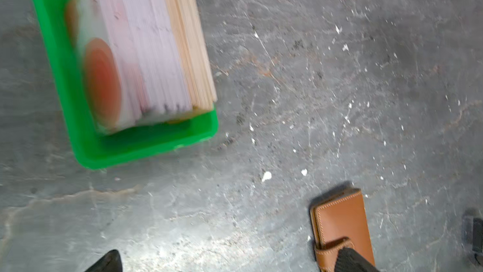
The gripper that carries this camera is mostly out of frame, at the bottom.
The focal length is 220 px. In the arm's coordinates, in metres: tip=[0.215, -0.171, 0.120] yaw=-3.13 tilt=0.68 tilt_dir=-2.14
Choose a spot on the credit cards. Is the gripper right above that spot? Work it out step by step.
Credit cards: at (139, 55)
Spot straight below the gripper: (178, 210)
Error right in the picture ≈ -0.037 m
Error up in the picture ≈ 0.104 m
Picture right, in the arm's axes = (cos(yaw), sin(yaw)) = (cos(-3.13), sin(-3.13)) = (-1.000, -0.012)
Picture up, in the arm's axes = (-sin(yaw), cos(yaw)) = (0.012, -1.000)
Move = error right × picture right + error up × picture up = -0.037 × (-1.000, -0.012) + 0.104 × (0.012, -1.000) = (0.038, -0.104) m
New position = tip + move = (0.215, -0.171) + (0.038, -0.104) = (0.253, -0.275) m
Distance to move = √(0.038² + (-0.104)²) = 0.111 m
Lined up (within 0.02 m)? 0.111 ≥ 0.02, so no
